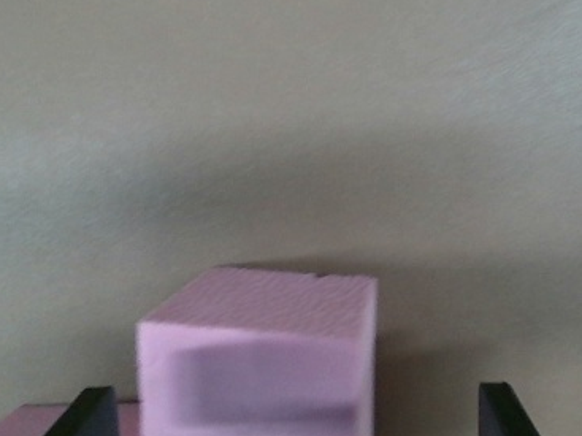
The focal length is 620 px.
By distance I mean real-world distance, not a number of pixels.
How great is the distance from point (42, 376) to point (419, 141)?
16.7 cm

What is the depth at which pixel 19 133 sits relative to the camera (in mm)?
233

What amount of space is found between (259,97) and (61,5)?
0.265ft

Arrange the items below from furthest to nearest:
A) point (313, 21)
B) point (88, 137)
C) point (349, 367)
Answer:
point (88, 137), point (313, 21), point (349, 367)

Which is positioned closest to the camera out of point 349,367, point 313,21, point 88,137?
point 349,367

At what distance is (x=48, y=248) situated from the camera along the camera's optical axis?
237 millimetres

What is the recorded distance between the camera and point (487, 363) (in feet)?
0.688

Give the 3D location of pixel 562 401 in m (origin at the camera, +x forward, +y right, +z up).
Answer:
(0.206, 0.092, -0.062)

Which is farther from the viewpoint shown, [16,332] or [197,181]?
[16,332]

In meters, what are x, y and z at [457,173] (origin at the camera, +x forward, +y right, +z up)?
(0.203, 0.056, 0.015)

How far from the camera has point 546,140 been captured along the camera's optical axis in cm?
19.5

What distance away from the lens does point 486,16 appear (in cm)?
19.3

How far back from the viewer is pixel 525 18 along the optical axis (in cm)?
19.1

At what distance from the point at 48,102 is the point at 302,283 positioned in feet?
0.376

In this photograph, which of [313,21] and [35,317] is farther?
[35,317]

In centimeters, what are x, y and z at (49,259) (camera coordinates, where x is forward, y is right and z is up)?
(23.8, -8.9, -1.5)

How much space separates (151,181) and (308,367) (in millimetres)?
99

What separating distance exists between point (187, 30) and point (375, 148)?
0.078 metres

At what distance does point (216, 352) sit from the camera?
6.51 inches

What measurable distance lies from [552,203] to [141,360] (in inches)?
5.35

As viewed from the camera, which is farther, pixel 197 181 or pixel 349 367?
pixel 197 181

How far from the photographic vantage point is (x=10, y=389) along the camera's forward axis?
0.816 feet

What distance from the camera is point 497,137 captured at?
0.651ft
